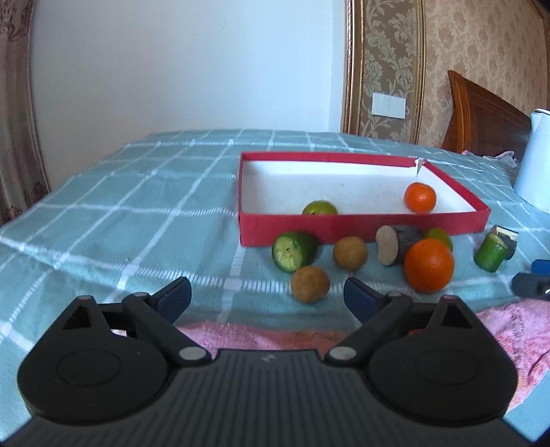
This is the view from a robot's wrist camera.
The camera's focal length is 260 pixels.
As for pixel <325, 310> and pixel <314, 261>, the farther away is pixel <314, 261>.
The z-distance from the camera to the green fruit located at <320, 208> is 0.23 m.
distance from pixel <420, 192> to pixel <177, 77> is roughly 0.84 m
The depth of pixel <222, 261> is 0.21 m.
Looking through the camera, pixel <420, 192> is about 0.28 m away.
